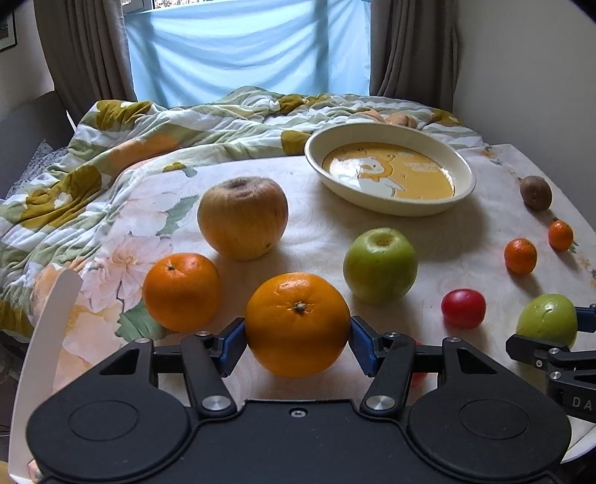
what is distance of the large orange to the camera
12.8 cm.

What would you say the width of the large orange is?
5.3 cm.

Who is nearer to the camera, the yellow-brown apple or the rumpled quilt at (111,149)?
The yellow-brown apple.

